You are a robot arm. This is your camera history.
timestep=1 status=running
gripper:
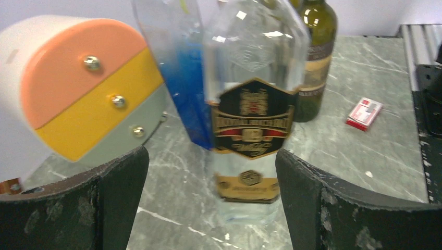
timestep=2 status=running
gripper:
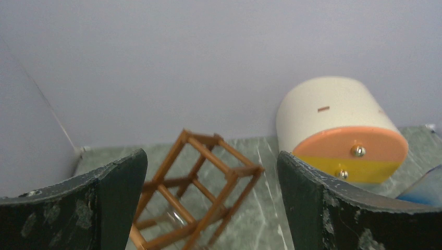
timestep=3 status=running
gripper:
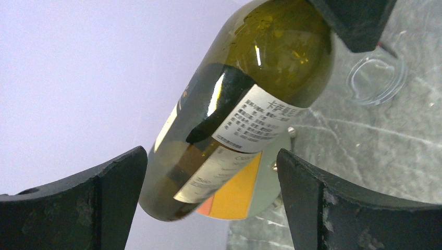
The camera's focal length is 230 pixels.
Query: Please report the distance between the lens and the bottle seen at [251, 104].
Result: Maybe 12.1 cm.
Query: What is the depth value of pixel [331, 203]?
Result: That's 7.9 cm.
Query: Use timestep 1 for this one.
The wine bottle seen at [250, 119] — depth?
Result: It's 16.7 cm away.
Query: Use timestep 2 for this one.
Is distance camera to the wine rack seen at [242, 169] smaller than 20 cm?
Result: No
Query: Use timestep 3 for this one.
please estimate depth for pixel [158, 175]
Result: 17.7 cm from the camera.
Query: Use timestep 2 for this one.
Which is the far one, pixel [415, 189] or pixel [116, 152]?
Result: Pixel [116, 152] is the farther one.
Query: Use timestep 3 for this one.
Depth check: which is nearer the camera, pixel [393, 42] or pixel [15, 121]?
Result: Pixel [393, 42] is closer.
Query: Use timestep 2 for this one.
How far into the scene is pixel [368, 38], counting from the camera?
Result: Roughly 51.8 cm from the viewpoint.
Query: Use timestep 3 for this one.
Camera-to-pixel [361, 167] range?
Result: Approximately 35.5 cm.
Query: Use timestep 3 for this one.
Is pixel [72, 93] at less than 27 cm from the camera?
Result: No
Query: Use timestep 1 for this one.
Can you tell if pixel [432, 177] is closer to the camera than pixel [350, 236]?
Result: No
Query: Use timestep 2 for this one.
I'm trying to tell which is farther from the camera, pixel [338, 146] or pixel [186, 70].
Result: That would be pixel [186, 70].
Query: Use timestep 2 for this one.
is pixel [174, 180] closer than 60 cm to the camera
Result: Yes
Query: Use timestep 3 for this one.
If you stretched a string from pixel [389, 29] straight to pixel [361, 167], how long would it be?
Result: 23.2 cm or so.
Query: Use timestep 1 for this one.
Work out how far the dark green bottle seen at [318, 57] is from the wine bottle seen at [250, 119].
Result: They're about 23.0 cm apart.
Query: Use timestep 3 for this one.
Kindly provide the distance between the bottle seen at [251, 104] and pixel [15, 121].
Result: Roughly 54.1 cm in a straight line.
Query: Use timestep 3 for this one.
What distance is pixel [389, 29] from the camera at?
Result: Maybe 36.6 cm.
